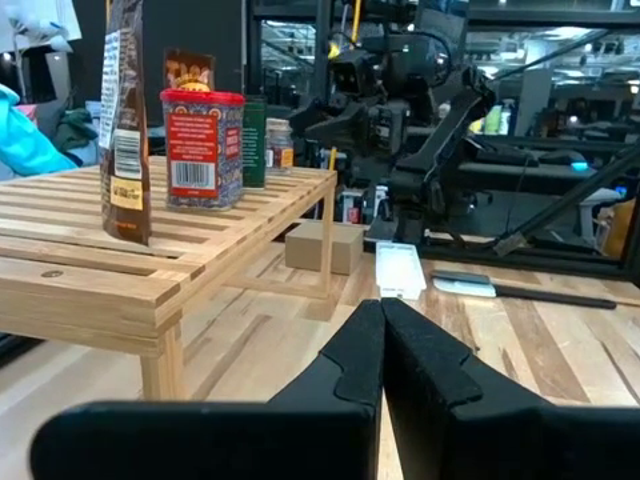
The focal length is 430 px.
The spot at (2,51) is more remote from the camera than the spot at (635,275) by 2.936 m.
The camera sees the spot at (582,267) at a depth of 0.706 m.
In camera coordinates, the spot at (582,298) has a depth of 0.614 m.
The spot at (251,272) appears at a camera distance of 0.651 m.
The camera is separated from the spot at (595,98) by 3.506 m.
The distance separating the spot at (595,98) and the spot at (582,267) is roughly 3.570 m.
